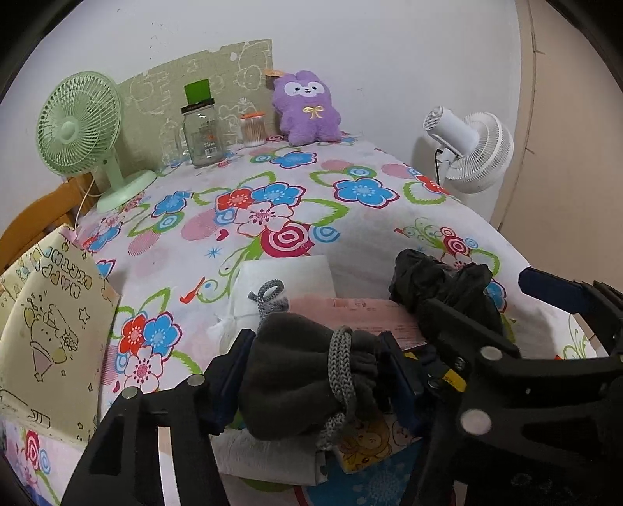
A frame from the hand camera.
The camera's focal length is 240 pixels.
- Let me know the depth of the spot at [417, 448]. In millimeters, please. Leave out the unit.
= 93
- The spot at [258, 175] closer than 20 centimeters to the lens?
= no
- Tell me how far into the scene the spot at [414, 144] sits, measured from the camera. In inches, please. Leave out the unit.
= 26.7
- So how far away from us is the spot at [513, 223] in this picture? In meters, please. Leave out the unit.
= 0.866
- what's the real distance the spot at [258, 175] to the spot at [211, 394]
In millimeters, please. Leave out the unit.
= 344
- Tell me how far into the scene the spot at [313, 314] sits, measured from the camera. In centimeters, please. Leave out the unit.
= 13.6
